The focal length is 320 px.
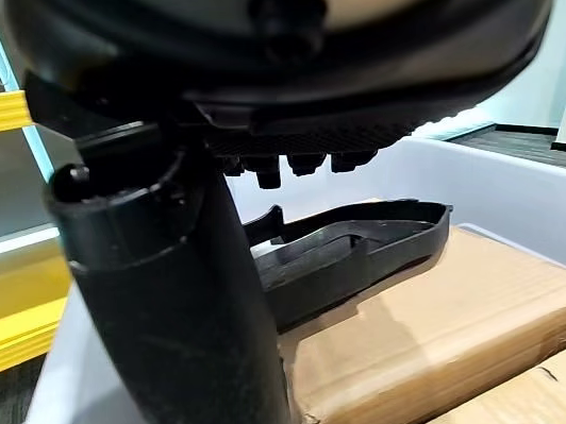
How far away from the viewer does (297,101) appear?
58 mm

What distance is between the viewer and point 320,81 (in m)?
0.055

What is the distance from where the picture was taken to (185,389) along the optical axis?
0.207 feet

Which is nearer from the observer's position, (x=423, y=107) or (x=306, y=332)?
(x=423, y=107)

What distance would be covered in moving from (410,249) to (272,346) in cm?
21.8

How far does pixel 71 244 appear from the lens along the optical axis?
0.055 meters

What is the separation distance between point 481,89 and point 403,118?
15mm

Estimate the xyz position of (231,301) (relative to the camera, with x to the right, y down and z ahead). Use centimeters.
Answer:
(-1.1, 1.9, 6.5)

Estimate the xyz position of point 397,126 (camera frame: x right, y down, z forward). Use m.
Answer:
(0.023, -0.017, 0.067)

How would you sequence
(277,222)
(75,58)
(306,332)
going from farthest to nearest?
(277,222), (306,332), (75,58)

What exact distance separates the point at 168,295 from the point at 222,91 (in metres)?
0.037

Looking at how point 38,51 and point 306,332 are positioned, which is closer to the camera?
point 38,51

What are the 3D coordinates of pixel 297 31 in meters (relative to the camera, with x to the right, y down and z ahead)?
(0.002, -0.027, 0.049)

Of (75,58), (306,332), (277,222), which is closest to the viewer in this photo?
(75,58)

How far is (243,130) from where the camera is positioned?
66 mm

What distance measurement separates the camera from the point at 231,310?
2.56 inches

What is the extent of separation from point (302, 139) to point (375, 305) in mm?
213

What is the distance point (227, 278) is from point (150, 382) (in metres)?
0.026

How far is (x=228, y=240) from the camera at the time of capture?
0.067 m

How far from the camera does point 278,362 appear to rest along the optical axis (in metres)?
0.082

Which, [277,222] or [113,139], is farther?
[277,222]

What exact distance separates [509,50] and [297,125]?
0.039 m

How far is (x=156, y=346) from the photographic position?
0.195 feet
